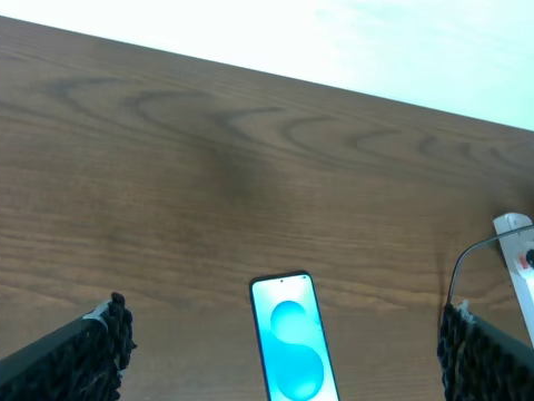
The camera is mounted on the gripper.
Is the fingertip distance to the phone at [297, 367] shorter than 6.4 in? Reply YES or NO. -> NO
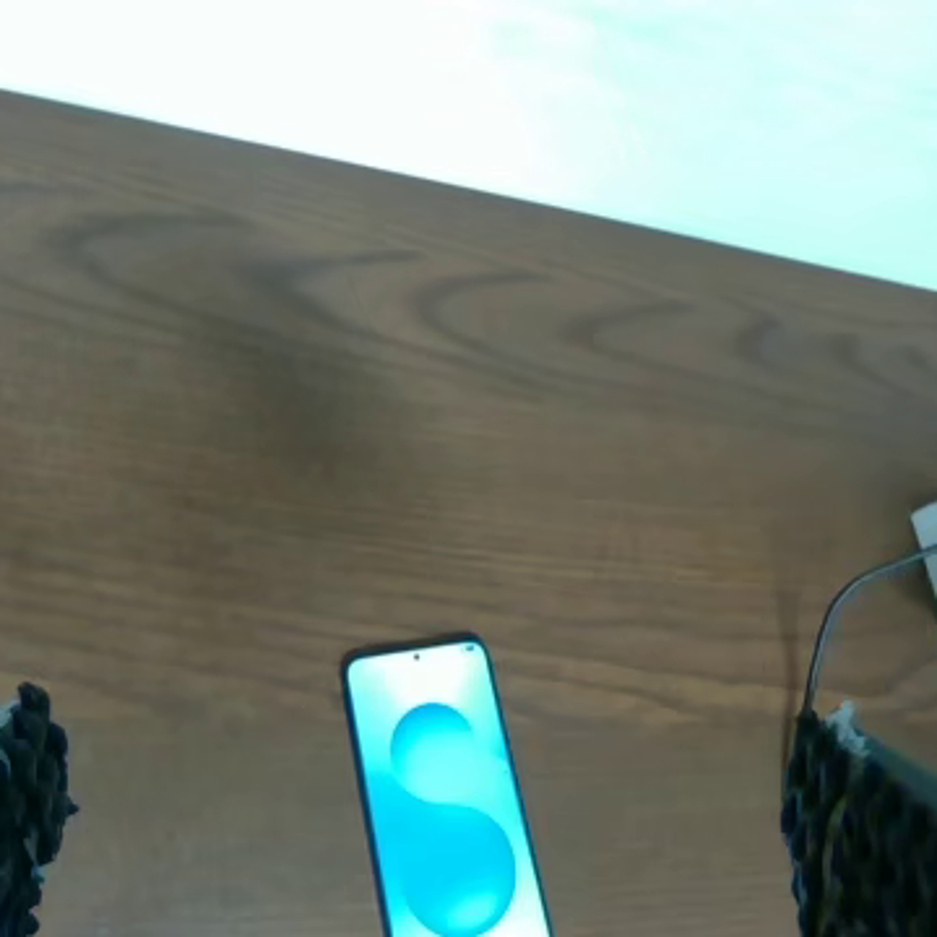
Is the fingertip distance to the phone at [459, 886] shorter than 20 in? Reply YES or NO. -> YES
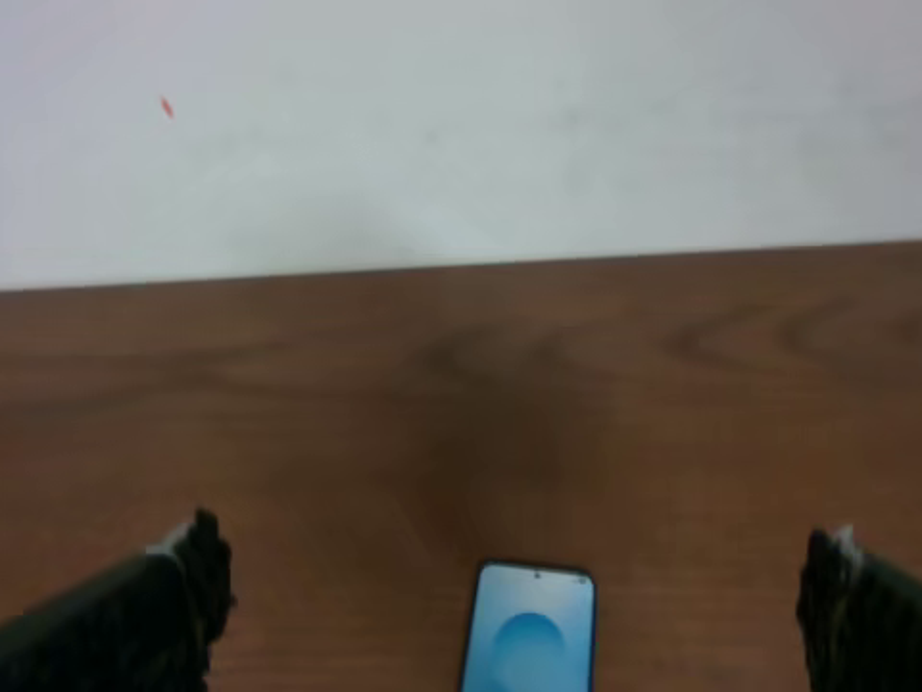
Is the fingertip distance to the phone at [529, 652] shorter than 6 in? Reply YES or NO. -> NO
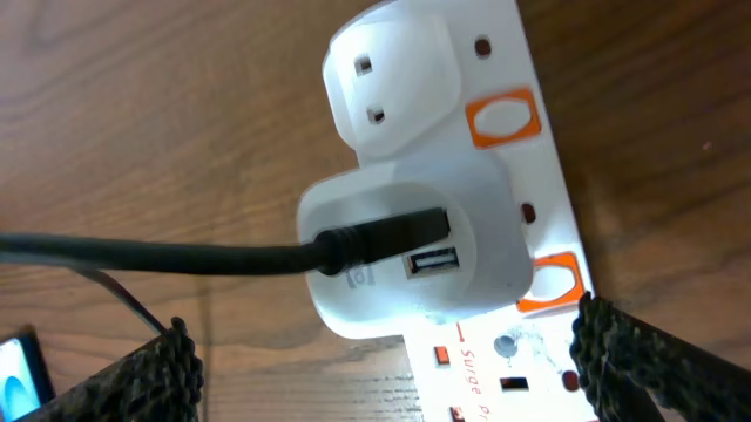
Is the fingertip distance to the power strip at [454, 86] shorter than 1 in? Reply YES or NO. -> NO
